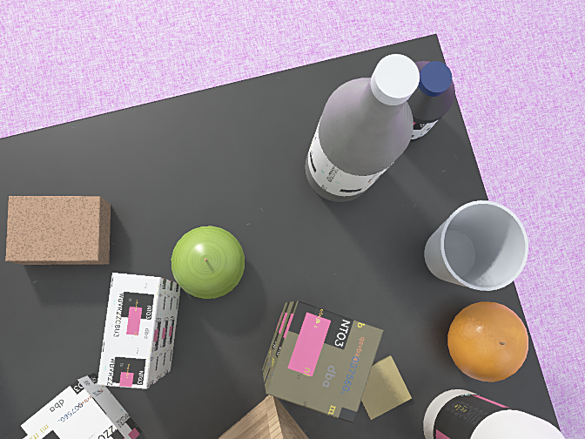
Prompt: How far off is the cup at <478, 246> from whoever took this picture? A rough figure will do. Tell me briefly.
Response: Roughly 0.73m from the viewpoint.

Prompt: What depth would a depth sensor at the camera report for the box at <320, 360>? A rough figure will do. Tell me briefly.
Response: Close to 0.51m.

Prompt: Quick one: depth of the point at <475, 385>? A rough figure will do. Tell me briefly.
Response: Estimated at 0.73m.

Prompt: Looking at this photo, what's the depth of the point at <166, 187>? A rough figure will do. Answer in a sentence.
Response: The camera is 0.73m from the point at <166, 187>.

Prompt: Could you estimate how far the point at <165, 326> is from the camera? A rough figure will do. Tell me briefly.
Response: Around 0.63m.

Prompt: How far away does the point at <23, 218> sit from the point where this was shot? A rough figure will do. Tell me briefly.
Response: Around 0.67m.

Prompt: please estimate depth for the point at <9, 408>
A rough figure will do. Tell me briefly.
Response: Somewhere near 0.70m.

Prompt: Tell me how far into the scene the point at <115, 30> sits, measured from the camera. A rough figure will do. Answer in a sentence.
Response: The point at <115, 30> sits about 1.54m away.

